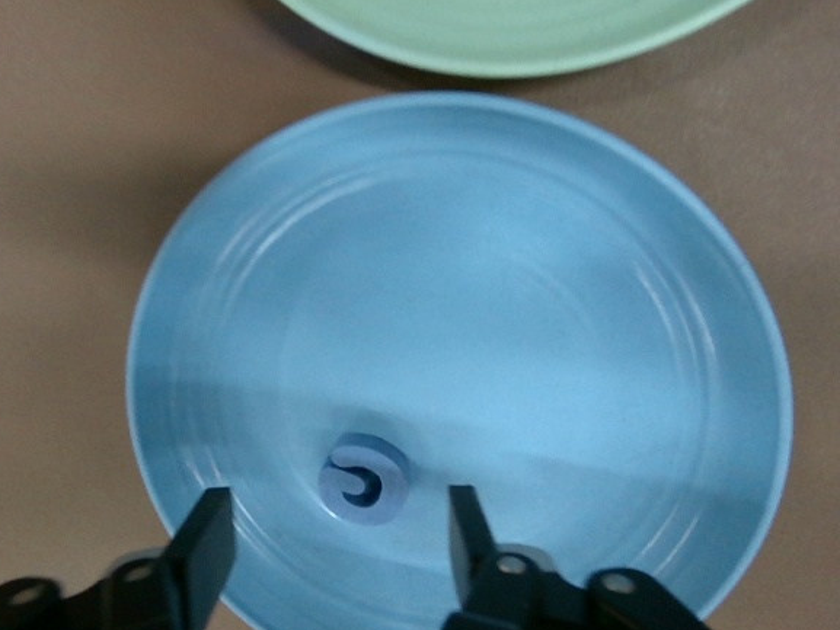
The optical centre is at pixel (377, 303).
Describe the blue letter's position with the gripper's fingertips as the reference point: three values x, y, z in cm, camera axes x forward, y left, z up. [3.5, -0.6, -0.2]
